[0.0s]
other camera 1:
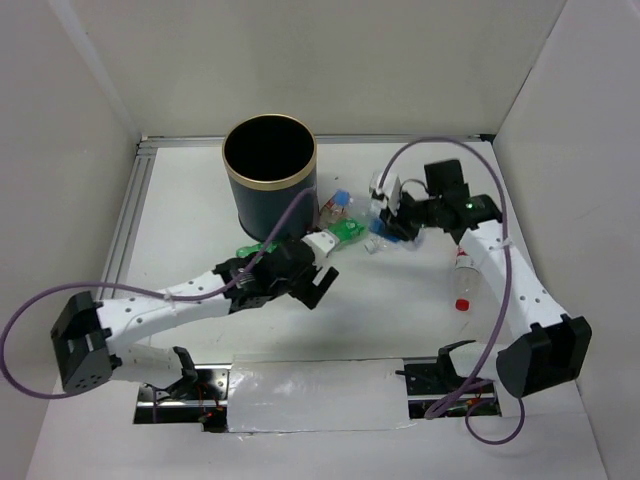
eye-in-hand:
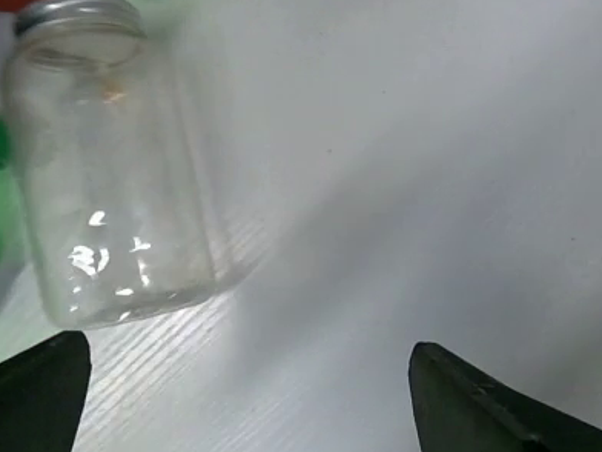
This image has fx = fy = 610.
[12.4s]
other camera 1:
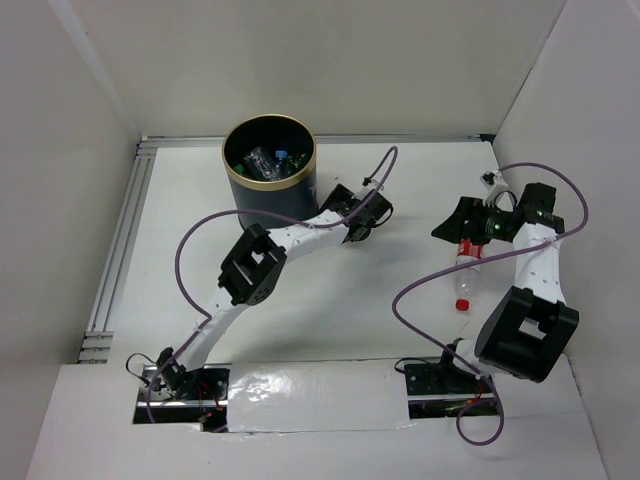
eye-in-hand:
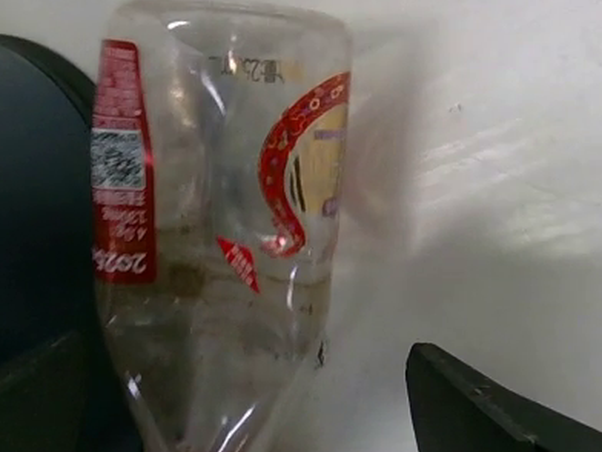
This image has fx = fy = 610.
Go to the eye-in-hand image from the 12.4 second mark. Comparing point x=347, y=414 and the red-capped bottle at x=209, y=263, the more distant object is point x=347, y=414.
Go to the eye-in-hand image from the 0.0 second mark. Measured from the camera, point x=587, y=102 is 29.0 cm away.
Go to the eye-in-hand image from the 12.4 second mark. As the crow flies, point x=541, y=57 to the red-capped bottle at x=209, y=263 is 9.0 cm.
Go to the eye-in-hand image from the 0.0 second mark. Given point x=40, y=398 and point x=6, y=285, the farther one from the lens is point x=6, y=285.
